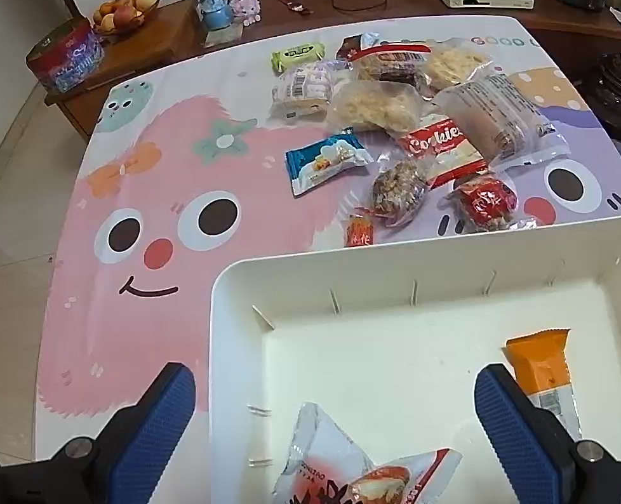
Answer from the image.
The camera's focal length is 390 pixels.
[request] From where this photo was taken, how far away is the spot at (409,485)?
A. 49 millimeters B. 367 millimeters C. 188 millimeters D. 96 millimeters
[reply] C
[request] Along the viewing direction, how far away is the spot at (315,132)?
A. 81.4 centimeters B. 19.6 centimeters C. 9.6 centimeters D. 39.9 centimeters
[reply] D
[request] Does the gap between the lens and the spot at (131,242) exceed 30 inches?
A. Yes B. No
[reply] B
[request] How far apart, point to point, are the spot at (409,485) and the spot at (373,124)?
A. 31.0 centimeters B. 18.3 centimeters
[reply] A
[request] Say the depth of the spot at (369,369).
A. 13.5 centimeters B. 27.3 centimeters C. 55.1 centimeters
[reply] B
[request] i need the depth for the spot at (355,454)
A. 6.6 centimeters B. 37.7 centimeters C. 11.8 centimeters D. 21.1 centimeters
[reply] D
